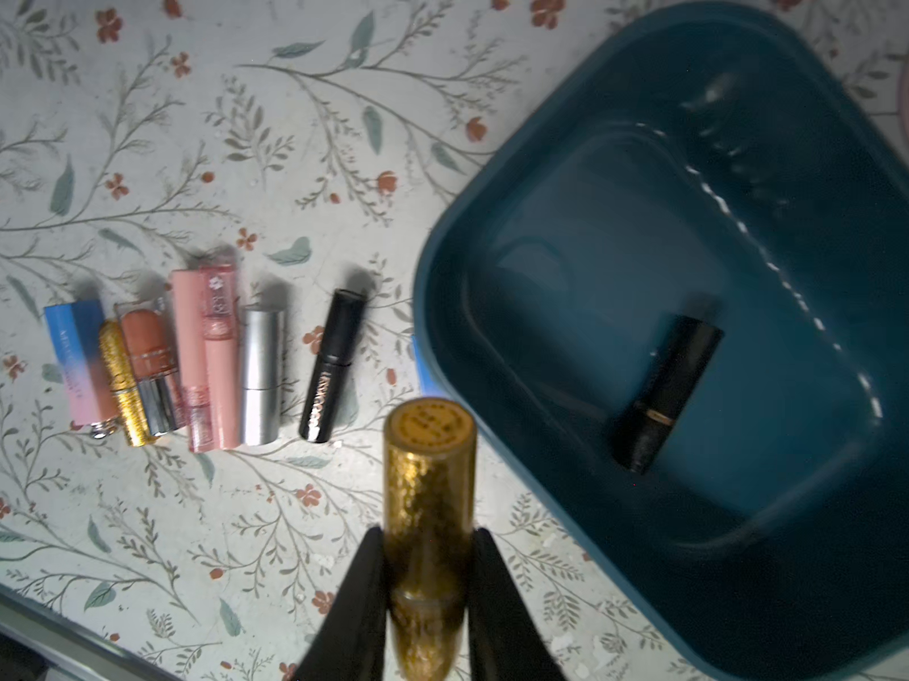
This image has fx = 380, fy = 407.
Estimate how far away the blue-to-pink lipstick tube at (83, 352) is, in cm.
21.6
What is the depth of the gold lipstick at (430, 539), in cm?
7.9
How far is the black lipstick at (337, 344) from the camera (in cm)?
20.3
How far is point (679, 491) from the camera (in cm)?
21.4
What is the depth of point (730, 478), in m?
0.210
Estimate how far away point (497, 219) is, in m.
0.197
